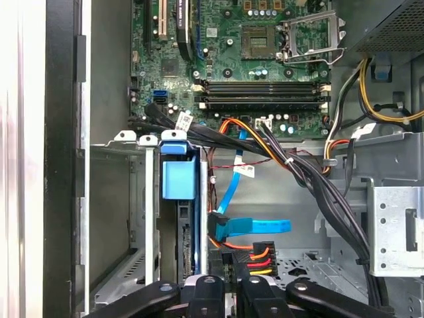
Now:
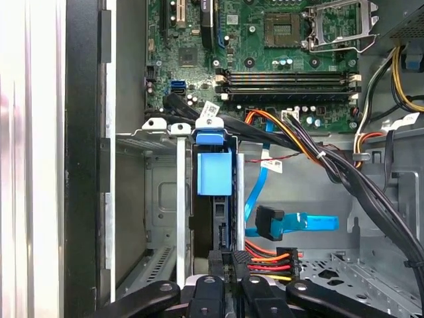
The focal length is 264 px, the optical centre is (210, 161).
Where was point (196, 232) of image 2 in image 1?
[162, 232]
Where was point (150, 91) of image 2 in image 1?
[133, 100]
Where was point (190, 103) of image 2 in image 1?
[171, 111]
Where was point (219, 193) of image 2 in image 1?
[182, 197]
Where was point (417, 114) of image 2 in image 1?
[374, 124]
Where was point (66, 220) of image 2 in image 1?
[45, 222]
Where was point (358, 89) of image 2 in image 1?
[328, 99]
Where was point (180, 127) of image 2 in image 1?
[148, 139]
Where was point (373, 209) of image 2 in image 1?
[329, 212]
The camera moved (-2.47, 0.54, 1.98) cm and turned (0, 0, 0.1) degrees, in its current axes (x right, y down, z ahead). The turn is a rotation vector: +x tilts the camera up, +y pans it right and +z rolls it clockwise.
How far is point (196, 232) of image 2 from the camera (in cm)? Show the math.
Match in image 1: (162, 232)
Lens distortion: small
Corrected for the turn = (162, 232) rotated by (0, 0, -0.1) degrees = (162, 232)
Shift in x = 162 - 196 = -34 px
Pixels from centre = 162 - 210 = -48 px
Depth = (focal length × move right - pixels from centre × move ahead) / shift = (264 × (-2.47) - (-48) × 1.98) / (-34) = (-652.08 - (-95.04)) / (-34) = -557.04 / (-34) = 16.4 cm
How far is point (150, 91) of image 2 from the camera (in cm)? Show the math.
Match in image 1: (133, 100)
Lens distortion: small
Corrected for the turn = (133, 100) rotated by (0, 0, -0.1) degrees = (133, 100)
Shift in x = 133 - 150 = -17 px
Pixels from centre = 133 - 210 = -77 px
Depth = (focal length × move right - pixels from centre × move ahead) / shift = (264 × (-2.47) - (-77) × 1.98) / (-17) = (-652.08 - (-152.46)) / (-17) = -499.62 / (-17) = 29.4 cm
